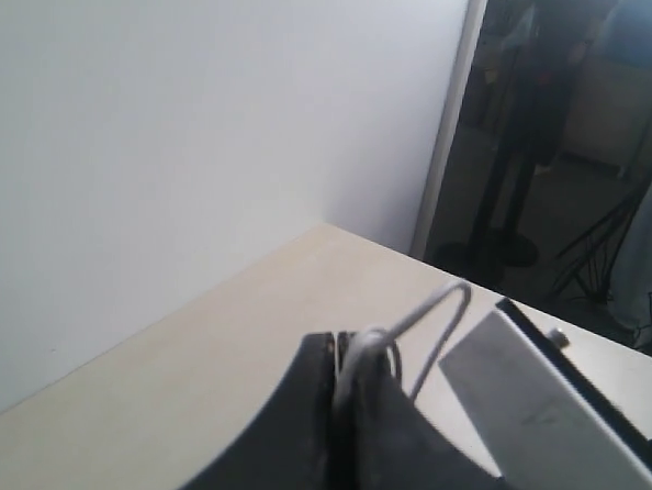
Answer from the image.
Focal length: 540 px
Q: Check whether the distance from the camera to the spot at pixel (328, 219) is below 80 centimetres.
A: nope
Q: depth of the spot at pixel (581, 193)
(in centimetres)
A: Depth: 340.2 centimetres.
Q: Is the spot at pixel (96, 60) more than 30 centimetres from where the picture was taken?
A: yep
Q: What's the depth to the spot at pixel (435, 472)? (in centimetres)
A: That's 6.7 centimetres.
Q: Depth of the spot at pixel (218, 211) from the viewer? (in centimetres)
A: It's 72.6 centimetres away.
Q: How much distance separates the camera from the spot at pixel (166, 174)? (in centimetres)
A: Its depth is about 61.3 centimetres.
